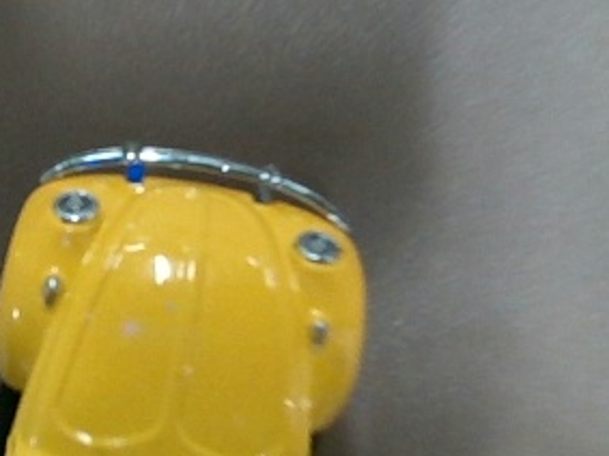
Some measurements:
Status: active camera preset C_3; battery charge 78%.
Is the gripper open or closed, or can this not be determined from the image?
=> Cannot be determined; no gripper is clearly visible
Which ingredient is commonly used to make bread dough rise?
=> Yeast
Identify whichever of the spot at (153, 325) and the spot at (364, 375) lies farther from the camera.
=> It's the spot at (364, 375).
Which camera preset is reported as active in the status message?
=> The active camera preset is C_3.
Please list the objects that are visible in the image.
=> A yellow toy car
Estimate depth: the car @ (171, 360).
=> About 0.102 m from the camera.
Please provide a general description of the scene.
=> The front of a shiny yellow model car, with silver headlights and a curved silver bumper, occupies the lower left of the view. It is set against a plain greyish-brown surface, and the image is somewhat blurry.
